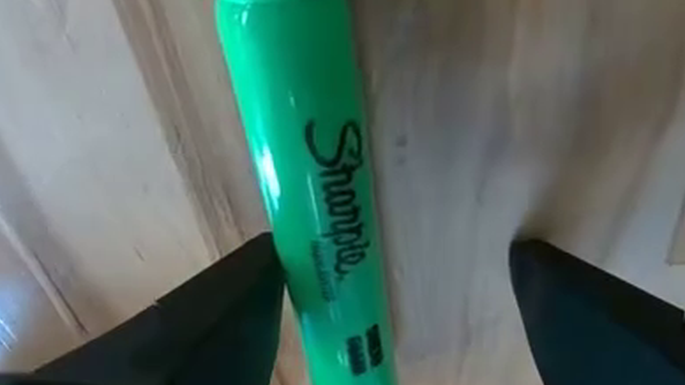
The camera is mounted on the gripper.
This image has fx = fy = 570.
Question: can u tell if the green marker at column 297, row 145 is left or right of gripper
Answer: left

